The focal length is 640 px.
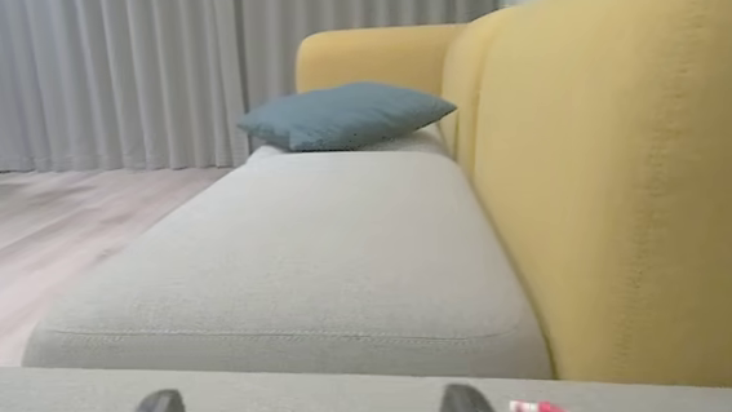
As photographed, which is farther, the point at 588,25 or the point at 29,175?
the point at 29,175

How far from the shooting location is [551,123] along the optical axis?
2.598 ft

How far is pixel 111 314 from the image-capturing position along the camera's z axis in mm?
650

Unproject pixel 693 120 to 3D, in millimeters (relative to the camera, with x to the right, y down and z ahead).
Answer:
(237, -58, 510)

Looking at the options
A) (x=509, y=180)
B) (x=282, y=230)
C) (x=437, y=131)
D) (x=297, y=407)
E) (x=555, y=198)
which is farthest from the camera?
(x=437, y=131)

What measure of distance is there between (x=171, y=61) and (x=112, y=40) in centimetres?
35.7

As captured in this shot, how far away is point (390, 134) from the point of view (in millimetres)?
1817

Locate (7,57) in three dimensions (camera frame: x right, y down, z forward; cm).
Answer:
(-214.9, -89.3, 390.7)

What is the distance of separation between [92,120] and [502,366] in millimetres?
3868

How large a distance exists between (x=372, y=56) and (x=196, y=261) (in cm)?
228.9

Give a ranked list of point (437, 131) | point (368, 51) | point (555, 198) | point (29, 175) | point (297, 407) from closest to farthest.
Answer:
point (297, 407) → point (555, 198) → point (437, 131) → point (368, 51) → point (29, 175)

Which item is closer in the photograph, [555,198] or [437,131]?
[555,198]

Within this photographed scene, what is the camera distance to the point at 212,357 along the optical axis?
612 mm

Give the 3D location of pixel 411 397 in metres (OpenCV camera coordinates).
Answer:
(0.030, 0.122, 0.402)

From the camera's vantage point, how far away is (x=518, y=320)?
65.7 centimetres

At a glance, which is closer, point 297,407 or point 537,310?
point 297,407

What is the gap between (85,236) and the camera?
7.747 ft

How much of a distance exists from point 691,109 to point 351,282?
342mm

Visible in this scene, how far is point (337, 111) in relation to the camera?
178.4 centimetres

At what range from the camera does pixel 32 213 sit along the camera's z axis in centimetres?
281.4

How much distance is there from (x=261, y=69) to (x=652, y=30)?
3485 millimetres

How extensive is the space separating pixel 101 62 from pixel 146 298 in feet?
11.84

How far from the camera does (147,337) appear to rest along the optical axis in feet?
2.04
